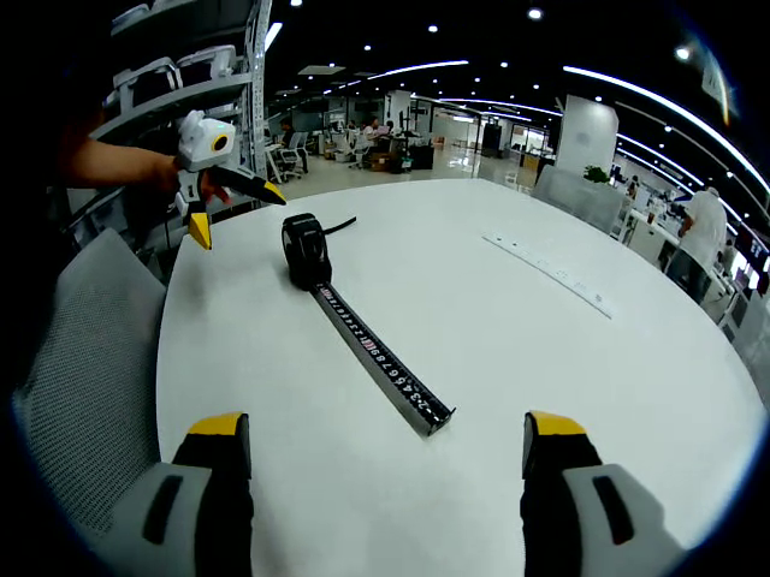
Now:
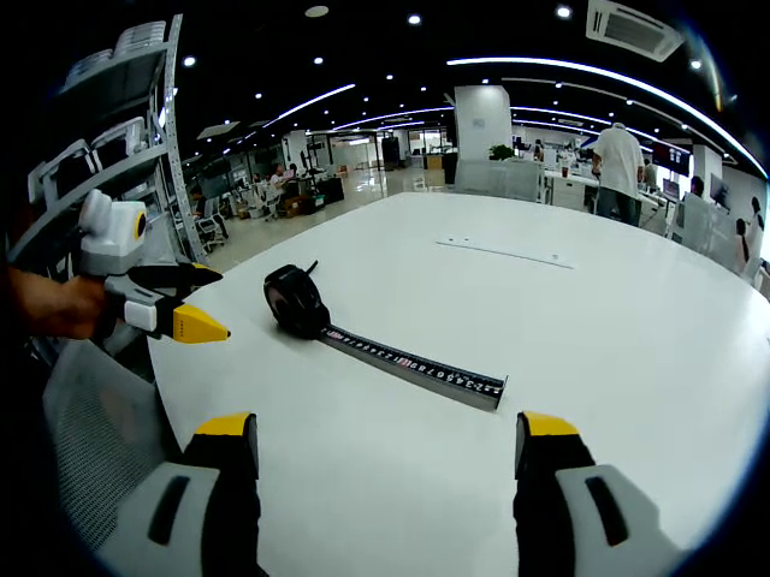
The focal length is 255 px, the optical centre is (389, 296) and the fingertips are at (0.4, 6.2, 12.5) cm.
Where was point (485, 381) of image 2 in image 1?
[432, 402]
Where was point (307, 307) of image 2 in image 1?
[308, 257]
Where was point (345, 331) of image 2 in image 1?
[337, 293]
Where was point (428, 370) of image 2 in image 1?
[385, 364]
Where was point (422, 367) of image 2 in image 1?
[382, 357]
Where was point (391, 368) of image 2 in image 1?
[355, 346]
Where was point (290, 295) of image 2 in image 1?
[296, 241]
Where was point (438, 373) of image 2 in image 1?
[392, 370]
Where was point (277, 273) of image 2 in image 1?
[294, 218]
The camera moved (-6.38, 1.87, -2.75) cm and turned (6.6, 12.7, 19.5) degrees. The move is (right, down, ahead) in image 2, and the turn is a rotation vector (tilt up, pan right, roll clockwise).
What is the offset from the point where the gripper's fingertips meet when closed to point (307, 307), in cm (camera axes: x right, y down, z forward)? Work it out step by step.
Match in image 1: (308, 257)
Lens distortion: small
Without the rotation = (308, 257) rotated by (-6.6, -12.7, -19.5) degrees = (237, 326)
Parallax in x = 237 - 307 = -70 px
Pixels from centre = 237 - 389 = -152 px
Depth = (focal length × move right - pixels from centre × move ahead) / parallax = (255 × (-6.38) - (-152) × (-2.75)) / (-70) = (-1626.9 - 418) / (-70) = -2044.9 / (-70) = 29.2 cm
Right of the camera ≈ -9.9 cm
Down from the camera ≈ 1.3 cm
Offset = (right, down, depth) - fingertips = (-9.9, 1.3, 29.2) - (0.4, 6.2, 12.5) = (-10.3, -4.9, 16.7) cm
Between the fingers? no
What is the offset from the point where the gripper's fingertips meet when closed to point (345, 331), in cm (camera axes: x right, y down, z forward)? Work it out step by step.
Match in image 1: (337, 293)
Lens distortion: small
Without the rotation = (337, 293) rotated by (-6.6, -12.7, -19.5) degrees = (282, 352)
Parallax in x = 282 - 345 = -63 px
Pixels from centre = 282 - 389 = -107 px
Depth = (focal length × move right - pixels from centre × move ahead) / parallax = (255 × (-6.38) - (-107) × (-2.75)) / (-63) = (-1626.9 - 294.25) / (-63) = -1921.15 / (-63) = 30.5 cm
Right of the camera = (x - centre x) × depth / focal length = (345 - 389) × 30.5 / 255 = -5.3 cm
Down from the camera = (y - centre y) × depth / focal length = (331 - 296) × 30.5 / 255 = 4.2 cm
Offset = (right, down, depth) - fingertips = (-5.3, 4.2, 30.5) - (0.4, 6.2, 12.5) = (-5.7, -2.0, 18.0) cm
Between the fingers? no
